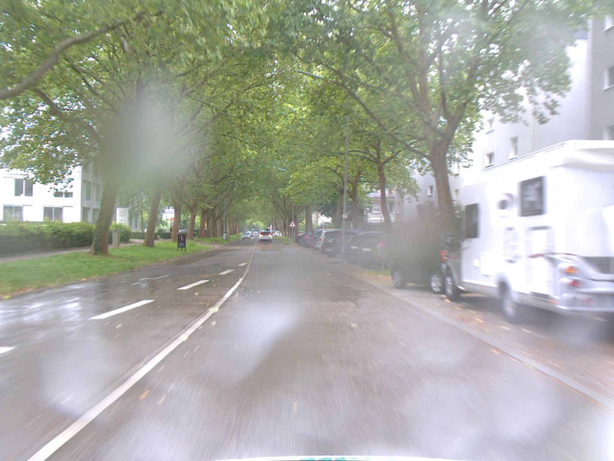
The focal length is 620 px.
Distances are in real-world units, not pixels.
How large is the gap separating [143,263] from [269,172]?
49145mm

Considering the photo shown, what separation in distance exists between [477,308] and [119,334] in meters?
7.14

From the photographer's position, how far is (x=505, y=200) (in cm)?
1069

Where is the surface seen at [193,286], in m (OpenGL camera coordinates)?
(-3.27, -1.55, -17.94)

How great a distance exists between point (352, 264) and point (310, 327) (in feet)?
66.1

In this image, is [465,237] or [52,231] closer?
[465,237]

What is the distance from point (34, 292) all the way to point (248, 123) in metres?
36.5

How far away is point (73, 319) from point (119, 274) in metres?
13.9

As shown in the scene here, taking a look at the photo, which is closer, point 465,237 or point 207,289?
point 465,237

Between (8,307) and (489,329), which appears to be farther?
(8,307)

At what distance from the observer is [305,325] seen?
10.4 metres

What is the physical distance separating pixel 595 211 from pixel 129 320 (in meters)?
7.83

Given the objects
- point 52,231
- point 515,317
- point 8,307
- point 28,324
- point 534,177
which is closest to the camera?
point 534,177

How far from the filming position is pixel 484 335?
9.50 meters

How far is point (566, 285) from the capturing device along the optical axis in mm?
8467

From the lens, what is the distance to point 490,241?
11438 millimetres

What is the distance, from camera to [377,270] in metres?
23.6

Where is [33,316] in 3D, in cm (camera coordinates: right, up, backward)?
(-539, -161, -1231)

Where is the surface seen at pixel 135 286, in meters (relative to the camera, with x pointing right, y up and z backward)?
(-5.22, -1.61, -18.97)

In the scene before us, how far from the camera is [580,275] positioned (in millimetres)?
8547

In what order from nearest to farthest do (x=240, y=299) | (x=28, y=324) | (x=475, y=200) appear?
(x=28, y=324) → (x=475, y=200) → (x=240, y=299)

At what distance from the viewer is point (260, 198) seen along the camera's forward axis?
78.3m

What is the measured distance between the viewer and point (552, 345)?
8518mm
